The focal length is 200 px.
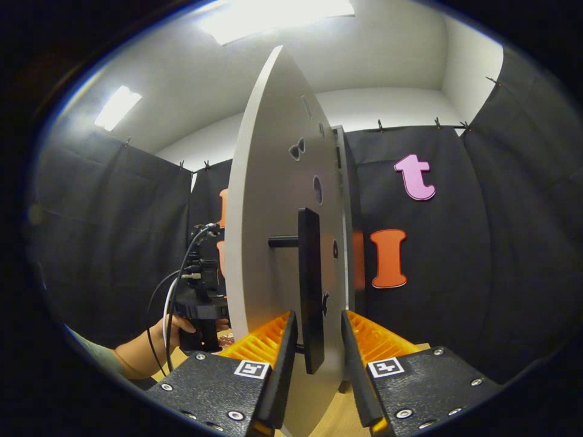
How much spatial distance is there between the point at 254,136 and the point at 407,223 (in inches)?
30.22

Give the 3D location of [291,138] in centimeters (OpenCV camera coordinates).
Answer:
(-0.2, -10.2, 20.3)

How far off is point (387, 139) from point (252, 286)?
1.037 m

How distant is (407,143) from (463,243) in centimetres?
60.5

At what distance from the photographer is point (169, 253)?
38.58 inches

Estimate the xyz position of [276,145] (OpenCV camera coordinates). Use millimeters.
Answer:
(-15, -76, 169)

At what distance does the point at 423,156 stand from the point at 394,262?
587 mm

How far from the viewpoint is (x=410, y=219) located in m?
0.703

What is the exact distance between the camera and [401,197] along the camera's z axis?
2.442ft

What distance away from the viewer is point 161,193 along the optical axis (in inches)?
41.66

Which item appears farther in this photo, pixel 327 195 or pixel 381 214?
pixel 381 214

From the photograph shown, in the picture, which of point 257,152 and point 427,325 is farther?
point 427,325

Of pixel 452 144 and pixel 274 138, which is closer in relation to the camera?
pixel 274 138

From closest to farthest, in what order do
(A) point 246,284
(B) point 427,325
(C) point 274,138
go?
1. (A) point 246,284
2. (C) point 274,138
3. (B) point 427,325

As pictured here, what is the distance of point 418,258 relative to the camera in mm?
649

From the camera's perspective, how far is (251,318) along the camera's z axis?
4.18 inches

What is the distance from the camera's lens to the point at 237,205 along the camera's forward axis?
121 mm

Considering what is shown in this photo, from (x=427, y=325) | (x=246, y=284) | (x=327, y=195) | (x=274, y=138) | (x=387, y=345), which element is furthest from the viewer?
(x=427, y=325)

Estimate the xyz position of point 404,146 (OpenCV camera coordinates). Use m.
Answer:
(0.549, -0.415, 0.790)

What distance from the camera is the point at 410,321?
23.04 inches

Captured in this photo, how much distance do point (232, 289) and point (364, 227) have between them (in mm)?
752

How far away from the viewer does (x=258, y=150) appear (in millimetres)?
142

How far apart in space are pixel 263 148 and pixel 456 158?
0.970 m
